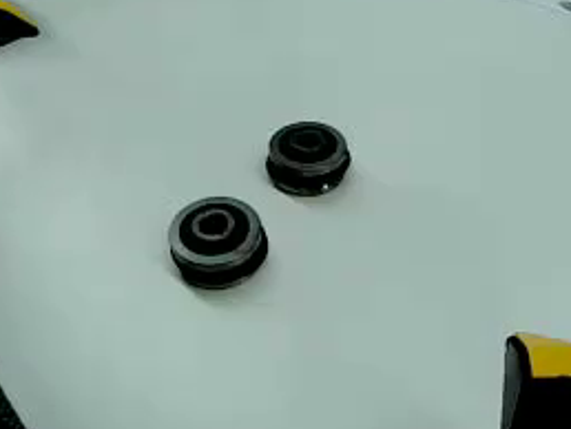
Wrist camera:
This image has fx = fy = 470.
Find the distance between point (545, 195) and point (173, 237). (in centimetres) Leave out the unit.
19.9
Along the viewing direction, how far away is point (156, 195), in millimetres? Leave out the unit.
248
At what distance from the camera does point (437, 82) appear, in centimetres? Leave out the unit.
31.9
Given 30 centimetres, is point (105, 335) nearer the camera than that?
Yes.
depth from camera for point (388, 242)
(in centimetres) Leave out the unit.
22.2
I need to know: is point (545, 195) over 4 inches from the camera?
Yes.
